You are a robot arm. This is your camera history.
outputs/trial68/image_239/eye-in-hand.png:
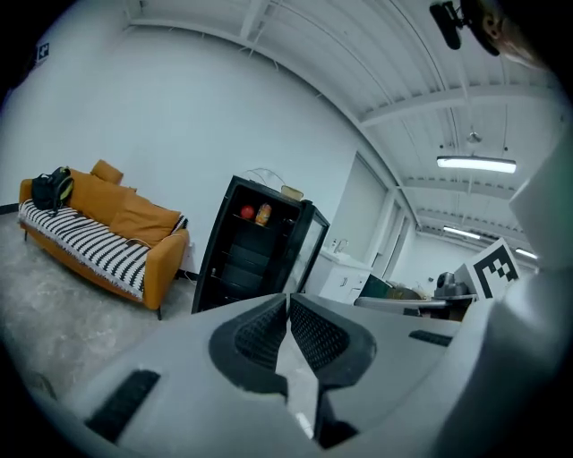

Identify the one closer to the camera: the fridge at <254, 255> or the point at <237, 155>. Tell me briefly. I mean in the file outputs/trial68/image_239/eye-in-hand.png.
the fridge at <254, 255>
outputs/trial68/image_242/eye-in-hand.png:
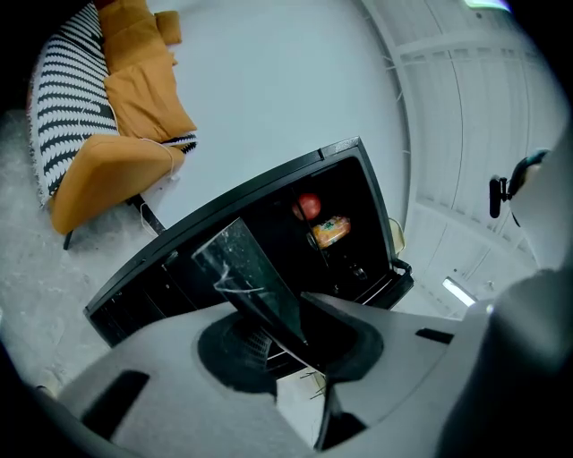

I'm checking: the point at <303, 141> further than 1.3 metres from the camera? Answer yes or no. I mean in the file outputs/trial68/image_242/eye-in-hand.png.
no
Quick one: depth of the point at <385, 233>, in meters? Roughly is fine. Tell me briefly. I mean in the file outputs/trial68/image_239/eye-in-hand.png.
3.1 metres, roughly.
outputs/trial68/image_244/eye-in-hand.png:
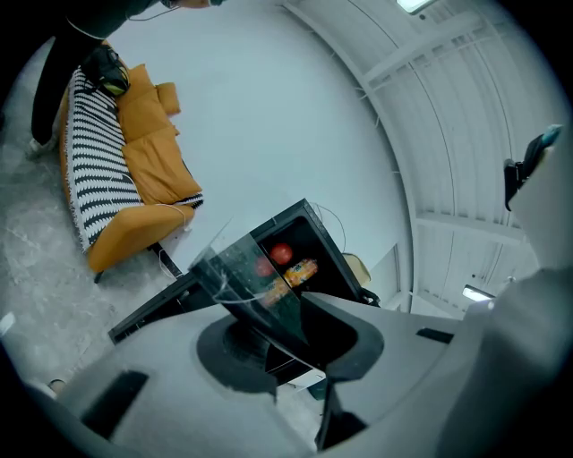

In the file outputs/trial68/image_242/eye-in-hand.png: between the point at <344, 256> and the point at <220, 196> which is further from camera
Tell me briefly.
The point at <344, 256> is farther.
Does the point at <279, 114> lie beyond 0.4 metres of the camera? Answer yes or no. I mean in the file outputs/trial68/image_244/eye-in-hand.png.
yes
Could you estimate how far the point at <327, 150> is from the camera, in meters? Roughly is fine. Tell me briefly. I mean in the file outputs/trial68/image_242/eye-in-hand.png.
Maybe 0.2 metres.
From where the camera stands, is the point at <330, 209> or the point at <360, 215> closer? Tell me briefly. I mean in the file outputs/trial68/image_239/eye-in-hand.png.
The point at <330, 209> is nearer.
